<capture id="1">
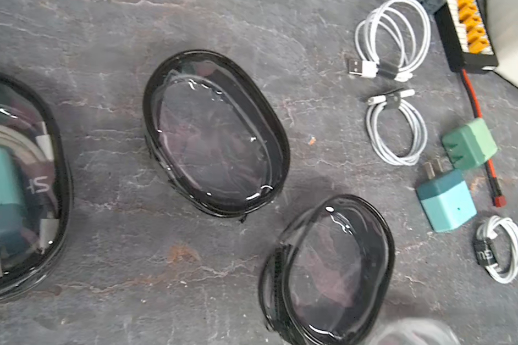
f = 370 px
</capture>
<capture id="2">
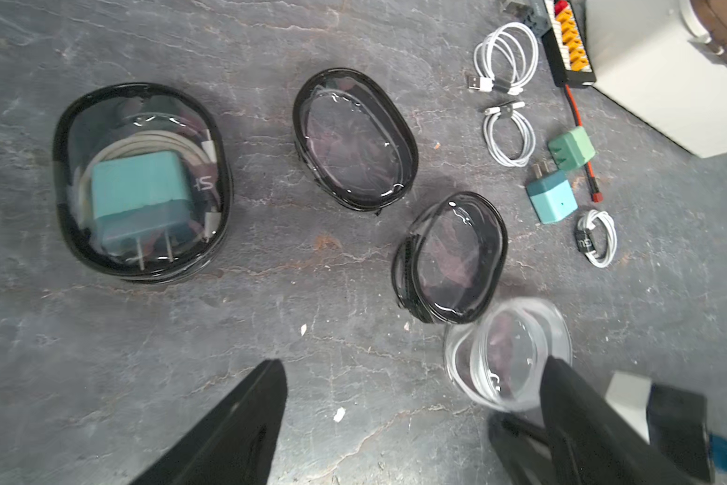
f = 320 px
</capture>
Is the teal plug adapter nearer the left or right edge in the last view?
right
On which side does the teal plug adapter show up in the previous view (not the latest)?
right
